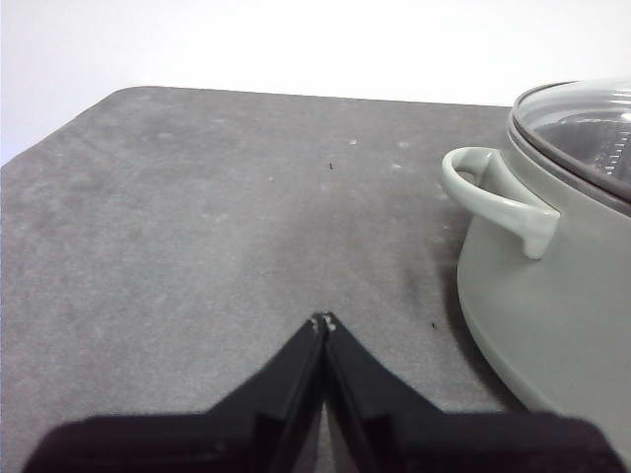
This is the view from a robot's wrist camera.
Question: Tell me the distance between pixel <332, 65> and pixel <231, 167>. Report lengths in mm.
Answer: 322

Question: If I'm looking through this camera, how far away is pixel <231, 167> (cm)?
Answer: 49.7

